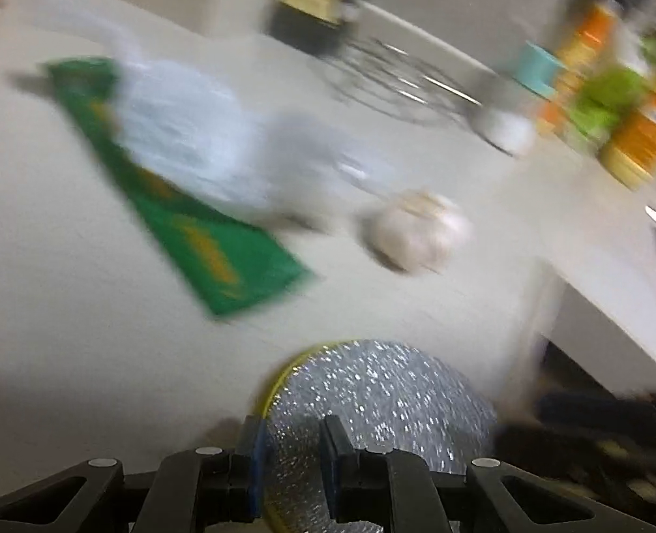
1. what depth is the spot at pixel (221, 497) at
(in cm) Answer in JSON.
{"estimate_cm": 9.0}
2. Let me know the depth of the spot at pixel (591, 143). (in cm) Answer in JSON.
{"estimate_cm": 65.6}
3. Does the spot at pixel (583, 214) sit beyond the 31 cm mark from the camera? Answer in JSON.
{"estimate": true}
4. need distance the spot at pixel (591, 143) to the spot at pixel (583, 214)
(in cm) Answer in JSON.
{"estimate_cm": 25.9}
